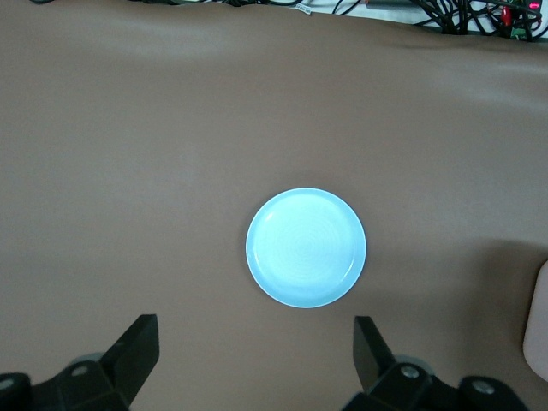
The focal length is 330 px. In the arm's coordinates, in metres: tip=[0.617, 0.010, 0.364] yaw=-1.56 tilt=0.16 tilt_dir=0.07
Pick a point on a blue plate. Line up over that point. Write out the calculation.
Blue plate: at (305, 244)
Going straight down, the gripper lands at: (273, 264)
Gap right in the picture: about 0.051 m
Gap up in the picture: about 0.029 m
Picture right, in the arm's axes = (cos(yaw), sin(yaw)) = (cos(-1.56), sin(-1.56)) = (0.011, -1.000)
Picture up, in the arm's axes = (-sin(yaw), cos(yaw)) = (1.000, 0.011)
Move = gap right * picture right + gap up * picture up = 0.051 * (0.011, -1.000) + 0.029 * (1.000, 0.011) = (0.030, -0.051) m
Target = tip + move = (0.617, 0.010) + (0.030, -0.051) = (0.647, -0.041) m
Length of the move = sqrt(0.030^2 + (-0.051)^2) = 0.059 m
Lined up already (within 0.02 m)? 0.059 >= 0.02, so no
